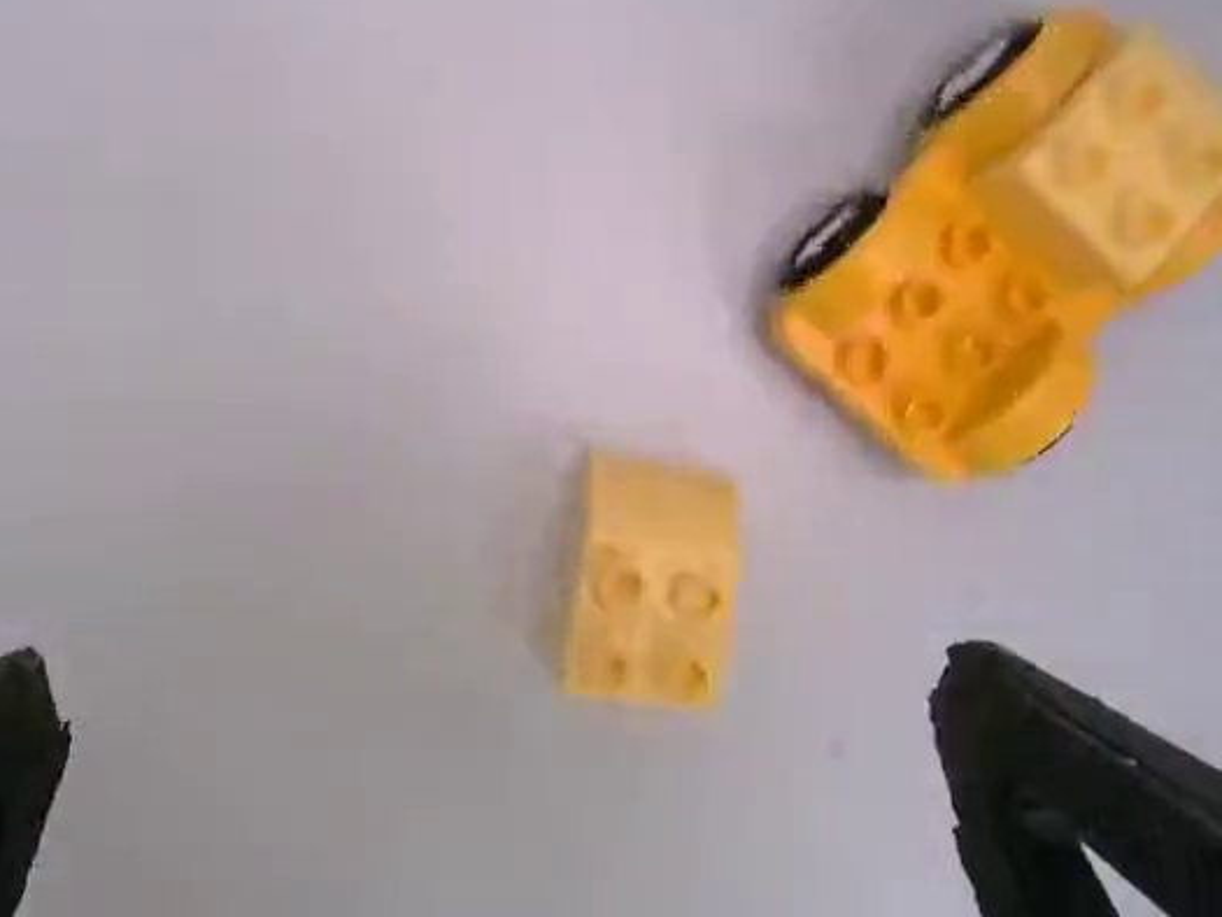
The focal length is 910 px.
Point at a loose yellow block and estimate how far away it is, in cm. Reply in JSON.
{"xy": [652, 578], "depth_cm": 18.0}
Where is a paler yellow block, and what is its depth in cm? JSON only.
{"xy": [1125, 161], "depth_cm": 16.6}
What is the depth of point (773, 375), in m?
0.20
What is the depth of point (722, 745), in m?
0.20
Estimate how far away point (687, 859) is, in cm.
20.4
